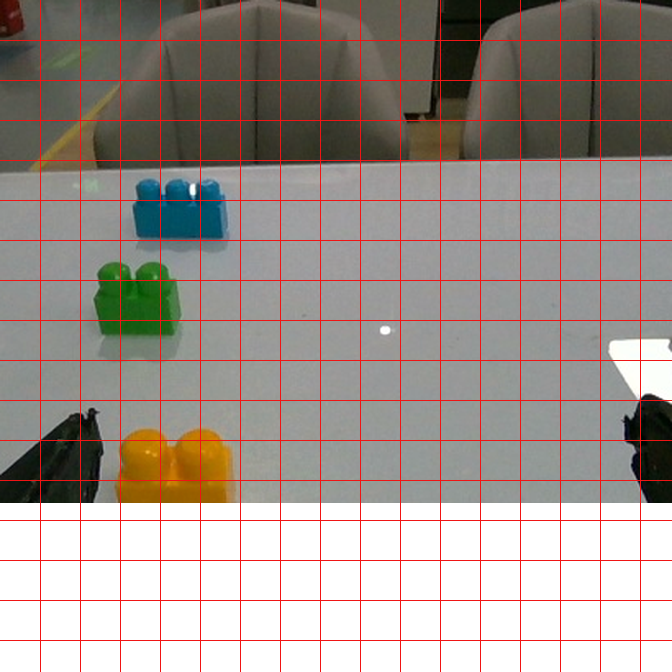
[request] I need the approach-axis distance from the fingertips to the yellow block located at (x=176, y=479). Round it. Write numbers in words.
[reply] eighteen centimetres
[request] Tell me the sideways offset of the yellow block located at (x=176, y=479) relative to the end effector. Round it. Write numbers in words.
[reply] left seven centimetres
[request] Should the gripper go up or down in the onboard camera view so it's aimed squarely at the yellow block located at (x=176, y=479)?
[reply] down
